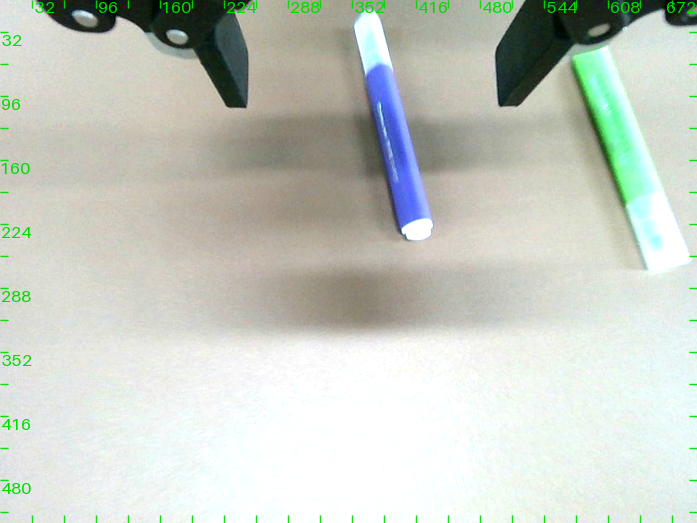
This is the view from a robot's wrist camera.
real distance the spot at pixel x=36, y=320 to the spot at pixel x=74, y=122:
10.5 centimetres
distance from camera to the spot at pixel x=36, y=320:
19.2 centimetres
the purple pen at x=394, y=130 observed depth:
21.9 centimetres
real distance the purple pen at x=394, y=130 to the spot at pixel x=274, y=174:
6.6 centimetres
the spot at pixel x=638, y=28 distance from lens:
24.8 centimetres
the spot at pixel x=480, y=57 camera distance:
24.0 centimetres
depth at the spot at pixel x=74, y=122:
22.2 centimetres
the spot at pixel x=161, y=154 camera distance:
21.8 centimetres
